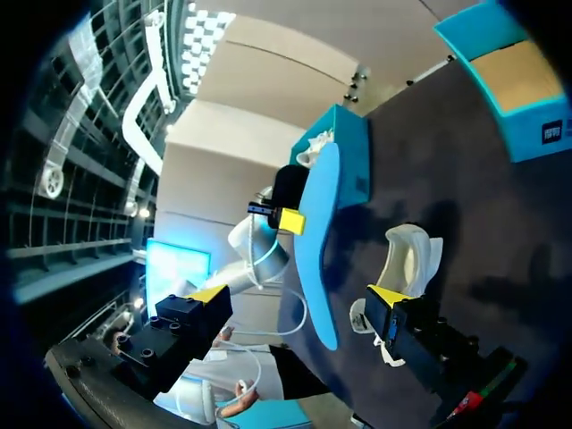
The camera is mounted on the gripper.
Tell me the distance from the viewpoint to the insole at (317, 242). Roughly 17.9 cm
Tell me the distance from the viewpoint to the shoe at (407, 259). Roughly 32.8 cm
Tell me the distance from the viewpoint to the spot at pixel (289, 87). Roughly 184.8 cm
Tell me the distance from the viewpoint to the spot at pixel (157, 309). Roughly 6.2 cm
Tell me the distance from the viewpoint to the spot at pixel (379, 210). Roughly 47.4 cm
